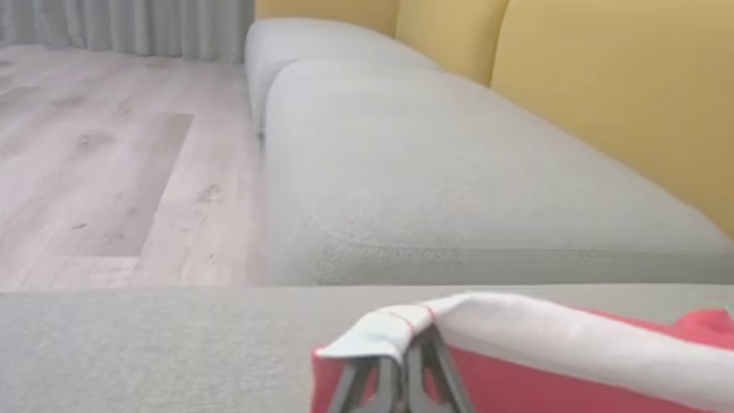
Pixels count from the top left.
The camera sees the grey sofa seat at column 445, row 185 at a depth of 64.6 centimetres.
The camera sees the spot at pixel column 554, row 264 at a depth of 57.8 centimetres.
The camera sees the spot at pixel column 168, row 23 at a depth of 341.3 centimetres.
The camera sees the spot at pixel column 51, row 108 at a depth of 215.4 centimetres.
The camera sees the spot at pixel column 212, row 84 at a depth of 284.1 centimetres.
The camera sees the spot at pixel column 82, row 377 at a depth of 26.6 centimetres.
